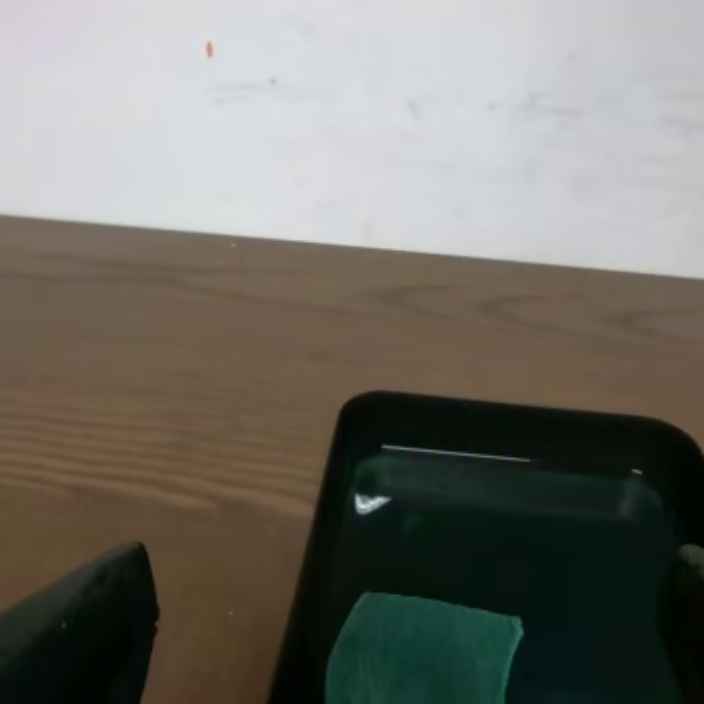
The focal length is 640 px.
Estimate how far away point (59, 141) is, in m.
0.581
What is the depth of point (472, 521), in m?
0.322
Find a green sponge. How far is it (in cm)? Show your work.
Position in the image: (425, 648)
Edges: (333, 648), (517, 648)
Span in pixels = 517 - 333 = 184 px
Real span ≈ 6.8 cm
Distance = focal length × real span / span in pixels = 640 × 6.8 / 184 = 23.7 cm
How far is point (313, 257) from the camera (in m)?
0.591
